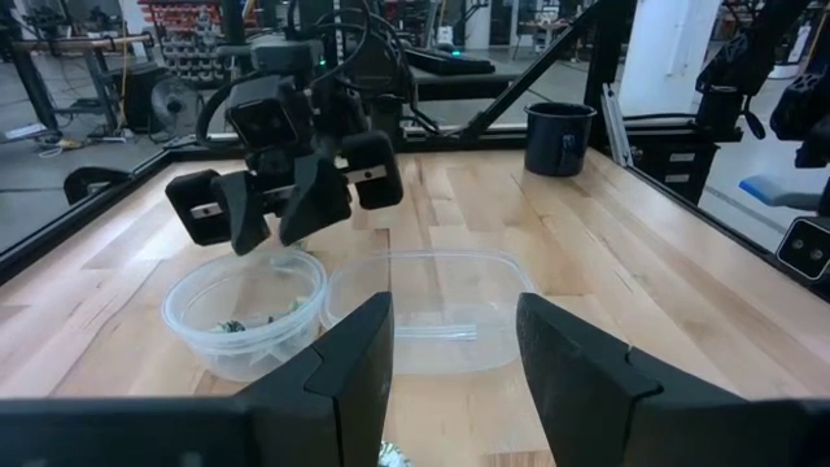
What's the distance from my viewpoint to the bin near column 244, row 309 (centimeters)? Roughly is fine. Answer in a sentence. The scene depth at the bin near column 244, row 309 is 40 centimeters.
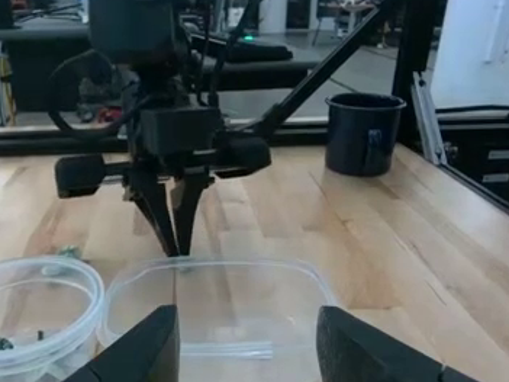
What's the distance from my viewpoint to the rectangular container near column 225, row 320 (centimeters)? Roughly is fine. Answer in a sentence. The scene depth at the rectangular container near column 225, row 320 is 40 centimeters.
